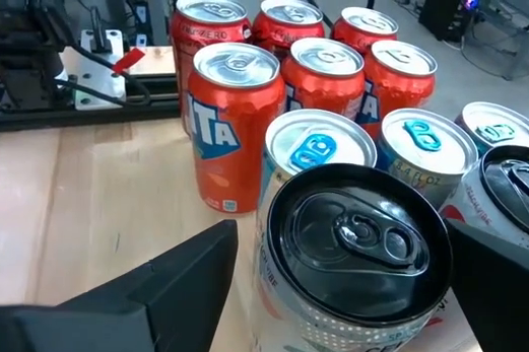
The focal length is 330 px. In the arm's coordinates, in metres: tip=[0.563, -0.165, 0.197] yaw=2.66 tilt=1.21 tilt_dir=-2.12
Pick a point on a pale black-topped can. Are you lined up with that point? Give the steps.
Pale black-topped can: at (357, 238)
Spot straight below the gripper: (344, 234)
Error right in the image: about 0.002 m
Error up in the image: about -0.009 m
Image right, in the arm's axes = (cos(yaw), sin(yaw)) = (cos(2.66), sin(2.66)) = (-0.886, 0.463)
Image up, in the arm's axes = (-sin(yaw), cos(yaw)) = (-0.463, -0.886)
Move = error right * image right + error up * image up = 0.002 * (-0.886, 0.463) + (-0.009) * (-0.463, -0.886) = (0.002, 0.009) m
Goal = tip + move = (0.563, -0.165) + (0.002, 0.009) = (0.565, -0.156) m
Length of the move = sqrt(0.002^2 + 0.009^2) = 0.009 m
Lined up (within 0.02 m)? 0.009 < 0.02, so yes
